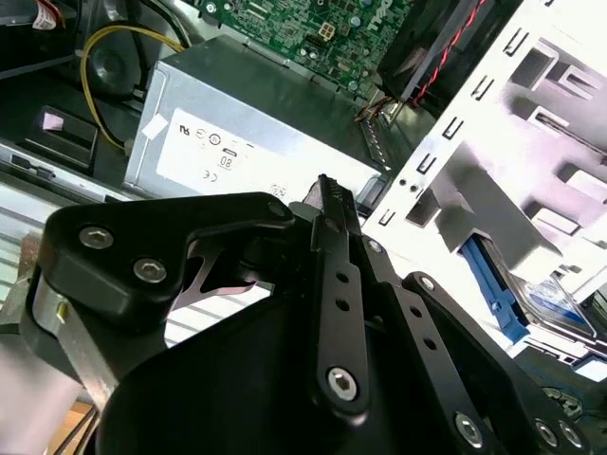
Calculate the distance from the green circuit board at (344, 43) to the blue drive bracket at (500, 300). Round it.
Around 25 cm
